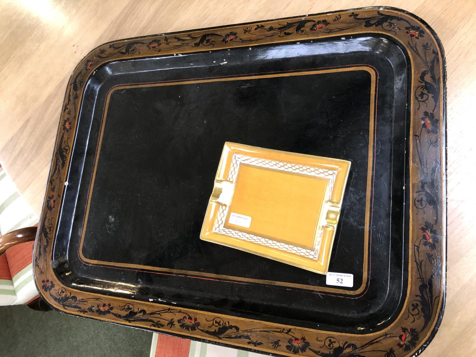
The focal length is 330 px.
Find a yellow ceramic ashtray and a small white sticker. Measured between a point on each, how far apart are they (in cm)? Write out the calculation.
Yellow ceramic ashtray: pixel (276, 205), depth ≈ 48.6 cm
Small white sticker: pixel (339, 279), depth ≈ 46.8 cm
Gap in the image plane ≈ 13.4 cm
Depth gap = 48.6 − 46.8 = 1.8 cm
Distance = √(gap in the image plane² + depth gap²) = √(13.4² + 1.8²) = 13.5 cm
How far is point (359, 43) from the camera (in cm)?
49.4
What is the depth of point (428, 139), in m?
0.43
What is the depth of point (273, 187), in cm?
49.0
